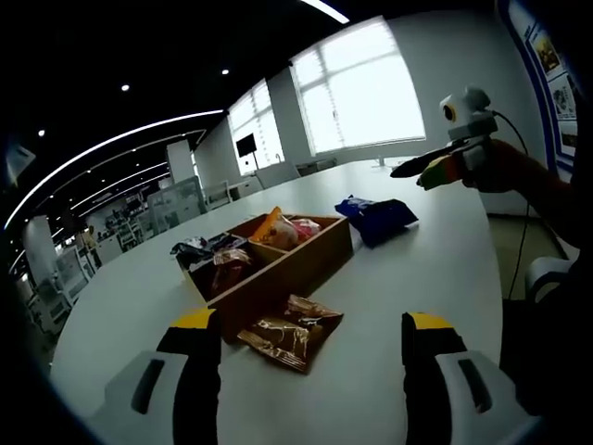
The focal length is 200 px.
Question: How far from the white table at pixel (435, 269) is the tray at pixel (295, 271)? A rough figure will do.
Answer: about 16 centimeters

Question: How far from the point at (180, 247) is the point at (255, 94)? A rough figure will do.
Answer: about 404 centimeters

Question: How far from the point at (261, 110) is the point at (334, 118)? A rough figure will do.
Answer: about 165 centimeters

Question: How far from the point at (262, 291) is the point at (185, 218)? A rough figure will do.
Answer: about 125 centimeters

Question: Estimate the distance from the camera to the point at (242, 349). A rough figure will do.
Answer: about 14 centimeters

